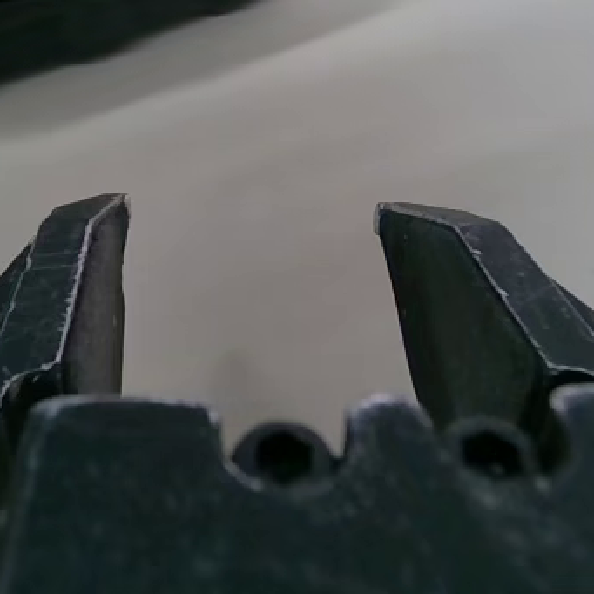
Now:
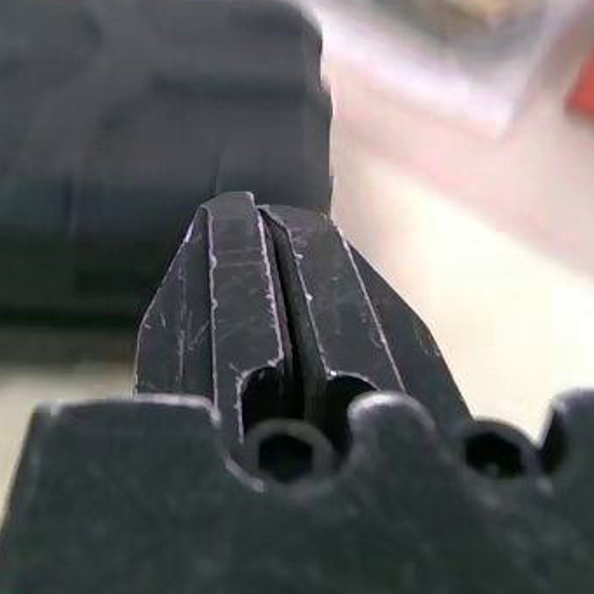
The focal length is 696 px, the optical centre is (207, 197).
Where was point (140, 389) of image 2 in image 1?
on the gripper
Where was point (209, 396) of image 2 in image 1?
on the gripper
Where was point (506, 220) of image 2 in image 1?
out of view
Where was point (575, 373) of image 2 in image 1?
out of view
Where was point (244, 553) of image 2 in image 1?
on the gripper
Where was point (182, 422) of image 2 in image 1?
on the gripper
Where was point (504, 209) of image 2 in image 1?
out of view
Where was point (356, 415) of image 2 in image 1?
on the gripper
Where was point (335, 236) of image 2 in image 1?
on the gripper
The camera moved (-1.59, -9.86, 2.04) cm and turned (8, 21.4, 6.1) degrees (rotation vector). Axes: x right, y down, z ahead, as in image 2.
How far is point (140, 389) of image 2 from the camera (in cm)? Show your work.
In image 1: it moves with the camera, so can't triangulate
Estimated depth ≈ 6.3 cm
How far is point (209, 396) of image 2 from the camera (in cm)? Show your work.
In image 1: it moves with the camera, so can't triangulate
Estimated depth ≈ 6.0 cm
